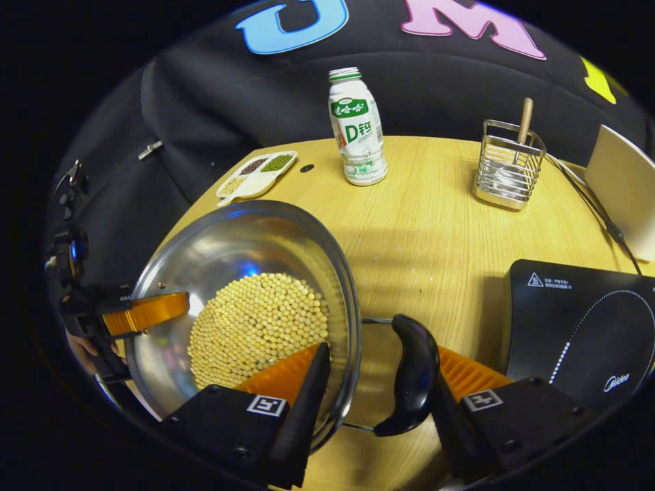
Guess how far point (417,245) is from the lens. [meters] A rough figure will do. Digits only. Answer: 0.22
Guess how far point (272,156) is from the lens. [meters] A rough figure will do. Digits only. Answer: 0.47
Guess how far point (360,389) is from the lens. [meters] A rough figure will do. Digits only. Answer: 0.14
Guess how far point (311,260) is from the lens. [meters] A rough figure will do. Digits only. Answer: 0.19
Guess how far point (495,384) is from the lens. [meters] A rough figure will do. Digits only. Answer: 0.06
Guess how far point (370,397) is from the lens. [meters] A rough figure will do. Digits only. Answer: 0.13
